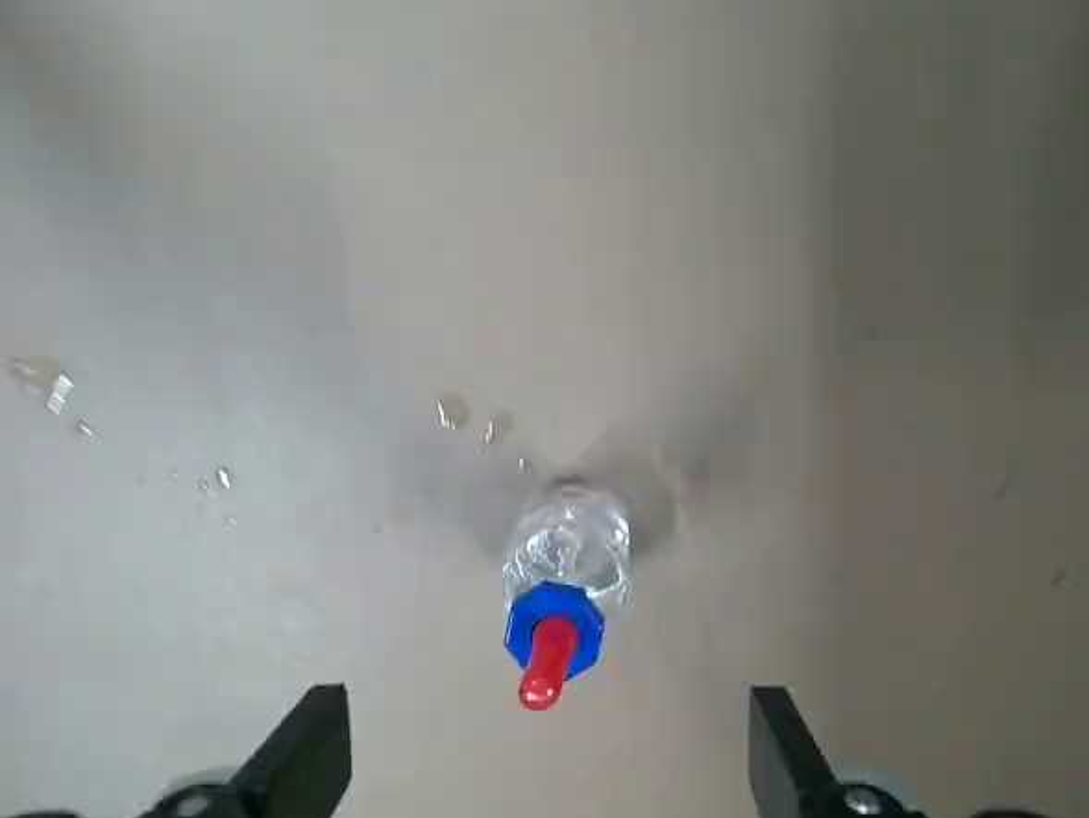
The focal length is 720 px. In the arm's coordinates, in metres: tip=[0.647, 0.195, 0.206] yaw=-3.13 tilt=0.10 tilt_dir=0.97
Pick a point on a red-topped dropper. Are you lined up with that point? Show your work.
Red-topped dropper: at (557, 637)
Spot straight below the gripper: (601, 478)
Offset right in the image ≈ -0.008 m
Offset up in the image ≈ -0.027 m
Image right, in the arm's axes = (cos(yaw), sin(yaw)) = (cos(-3.13), sin(-3.13)) = (-1.000, -0.012)
Image up, in the arm's axes = (-sin(yaw), cos(yaw)) = (0.012, -1.000)
Move = offset right × image right + offset up × image up = -0.008 × (-1.000, -0.012) + (-0.027) × (0.012, -1.000) = (0.008, 0.027) m
Target = tip + move = (0.647, 0.195) + (0.008, 0.027) = (0.655, 0.222) m
Distance to move = √(0.008² + 0.027²) = 0.028 m
Lined up (within 0.02 m)? 0.028 ≥ 0.02, so no
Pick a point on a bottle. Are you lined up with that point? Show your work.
Bottle: at (564, 572)
Spot straight below the gripper: (601, 478)
Offset right in the image ≈ -0.009 m
Offset up in the image ≈ -0.015 m
Image right, in the arm's axes = (cos(yaw), sin(yaw)) = (cos(-3.13), sin(-3.13)) = (-1.000, -0.012)
Image up, in the arm's axes = (-sin(yaw), cos(yaw)) = (0.012, -1.000)
Move = offset right × image right + offset up × image up = -0.009 × (-1.000, -0.012) + (-0.015) × (0.012, -1.000) = (0.009, 0.015) m
Target = tip + move = (0.647, 0.195) + (0.009, 0.015) = (0.656, 0.210) m
Distance to move = √(0.009² + 0.015²) = 0.017 m
Lined up (within 0.02 m)? 0.017 < 0.02, so yes
